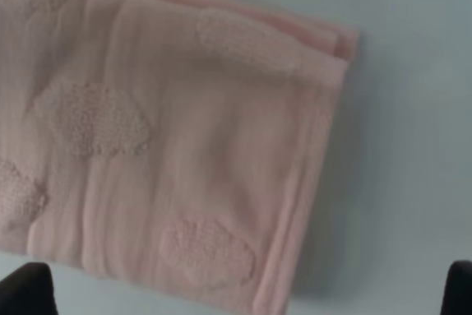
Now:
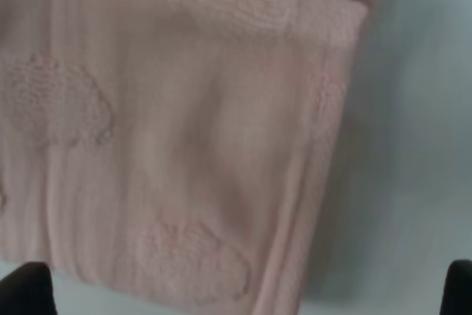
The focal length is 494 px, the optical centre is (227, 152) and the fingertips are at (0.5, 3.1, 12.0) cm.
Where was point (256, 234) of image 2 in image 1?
[260, 230]
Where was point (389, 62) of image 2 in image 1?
[361, 105]
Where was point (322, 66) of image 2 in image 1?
[315, 102]
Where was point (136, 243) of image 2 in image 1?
[159, 238]
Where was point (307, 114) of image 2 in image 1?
[303, 137]
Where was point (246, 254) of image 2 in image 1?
[252, 246]
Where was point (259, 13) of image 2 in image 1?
[273, 60]
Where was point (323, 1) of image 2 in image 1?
[317, 55]
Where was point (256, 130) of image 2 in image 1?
[264, 148]
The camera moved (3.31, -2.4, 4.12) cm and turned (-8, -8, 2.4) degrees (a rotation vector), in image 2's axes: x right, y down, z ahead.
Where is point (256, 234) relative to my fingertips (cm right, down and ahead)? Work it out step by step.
Match in image 1: (260, 230)
Lens distortion: small
Corrected for the turn = (260, 230) rotated by (8, 8, -2.4) degrees = (332, 158)
Shift in x = 332 − 256 = 76 px
Pixels from centre = 332 − 227 = 105 px
Depth = (focal length × move right − pixels from centre × move ahead) / shift = (494 × 3.31 − 105 × 4.12) / 76 = (1635.14 − 432.6) / 76 = 1202.54 / 76 = 15.8 cm
Right of the camera = (x − centre x) × depth / focal length = (256 − 227) × 15.8 / 494 = 0.9 cm
Down from the camera = (y − centre y) × depth / focal length = (234 − 152) × 15.8 / 494 = 2.6 cm
Offset = (right, down, depth) − fingertips = (0.9, 2.6, 15.8) − (0.5, 3.1, 12.0) = (0.4, -0.5, 3.8) cm
Between the fingers? no
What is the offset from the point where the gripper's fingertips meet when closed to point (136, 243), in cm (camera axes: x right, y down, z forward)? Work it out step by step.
Match in image 1: (159, 238)
Lens distortion: small
Corrected for the turn = (159, 238) rotated by (8, 8, -2.4) degrees = (231, 169)
Shift in x = 231 − 136 = 95 px
Pixels from centre = 231 − 227 = 4 px
Depth = (focal length × move right − pixels from centre × move ahead) / shift = (494 × 3.31 − 4 × 4.12) / 95 = (1635.14 − 16.48) / 95 = 1618.66 / 95 = 17.0 cm
Right of the camera = (x − centre x) × depth / focal length = (136 − 227) × 17.0 / 494 = -3.1 cm
Down from the camera = (y − centre y) × depth / focal length = (243 − 152) × 17.0 / 494 = 3.1 cm
Offset = (right, down, depth) − fingertips = (-3.1, 3.1, 17.0) − (0.5, 3.1, 12.0) = (-3.6, 0.0, 5.0) cm
Between the fingers? no
